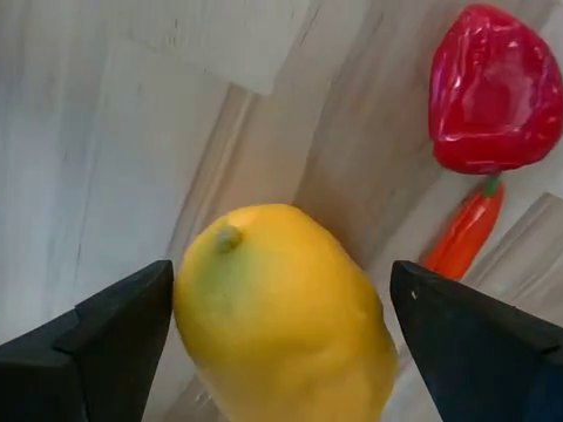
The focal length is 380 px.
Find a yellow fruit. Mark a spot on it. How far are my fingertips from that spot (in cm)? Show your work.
Where the fingertips would meet: at (287, 280), depth ≈ 11.0 cm
Yellow fruit: at (283, 317), depth ≈ 9.3 cm
Forward = object depth - fingertip depth = 9.3 - 11.0 = -1.7 cm
Right of the fingertips ≈ -0.3 cm
Down from the fingertips ≈ 0.6 cm
Distance = √(forward² + right² + down²) = √((-1.7)² + (-0.3)² + 0.6²) = 1.8 cm
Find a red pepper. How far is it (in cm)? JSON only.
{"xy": [495, 90], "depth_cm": 8.6}
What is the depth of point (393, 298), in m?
0.105
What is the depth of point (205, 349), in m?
0.099
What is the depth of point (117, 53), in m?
0.103
